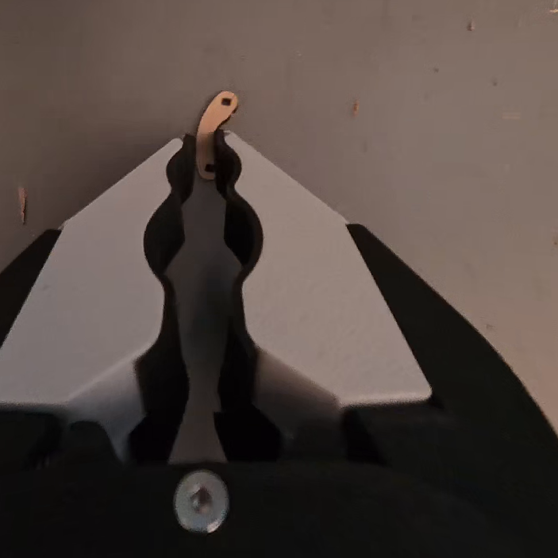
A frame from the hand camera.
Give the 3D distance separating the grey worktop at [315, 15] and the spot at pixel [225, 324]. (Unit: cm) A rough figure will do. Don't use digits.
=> Eleven centimetres.
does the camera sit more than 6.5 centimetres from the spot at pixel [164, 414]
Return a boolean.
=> True
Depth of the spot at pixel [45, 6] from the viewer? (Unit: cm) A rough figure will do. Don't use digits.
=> Fifteen centimetres.
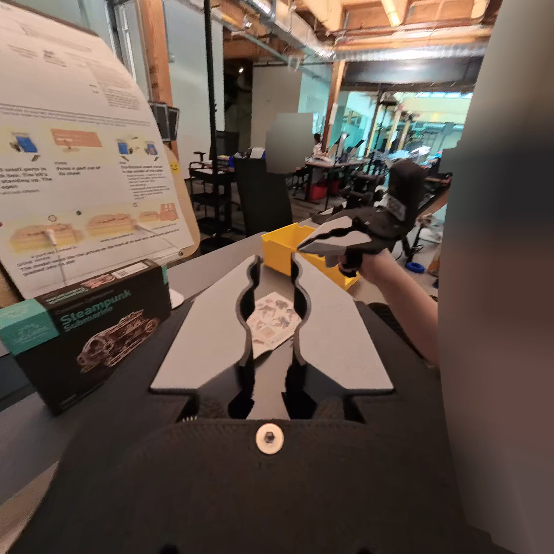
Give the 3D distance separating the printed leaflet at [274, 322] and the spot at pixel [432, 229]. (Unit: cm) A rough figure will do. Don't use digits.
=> One hundred twenty-eight centimetres.
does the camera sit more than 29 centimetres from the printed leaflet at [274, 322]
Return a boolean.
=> True
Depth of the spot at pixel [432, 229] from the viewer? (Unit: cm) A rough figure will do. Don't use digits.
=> One hundred thirty-five centimetres.
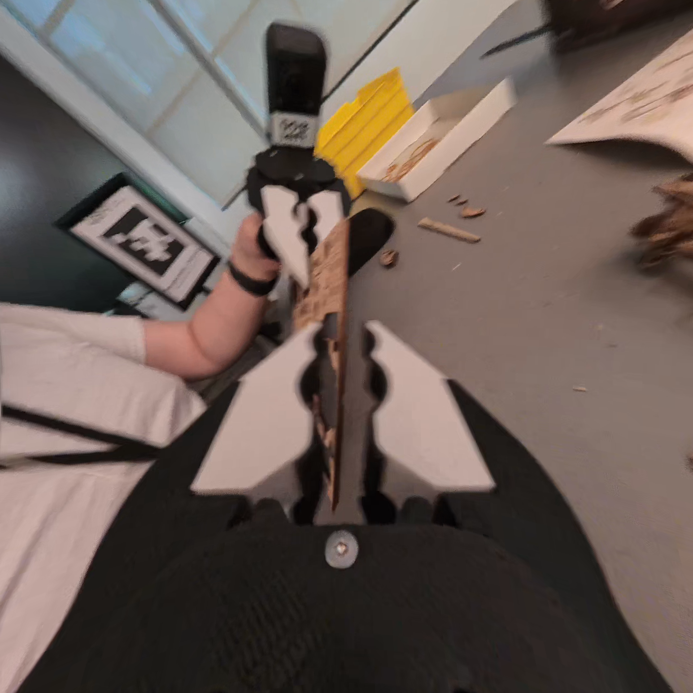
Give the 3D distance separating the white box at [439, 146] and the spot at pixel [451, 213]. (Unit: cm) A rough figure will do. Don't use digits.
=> Eleven centimetres.
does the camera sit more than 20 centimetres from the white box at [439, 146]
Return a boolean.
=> True
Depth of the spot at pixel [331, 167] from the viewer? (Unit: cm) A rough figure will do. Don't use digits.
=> Twenty-seven centimetres.
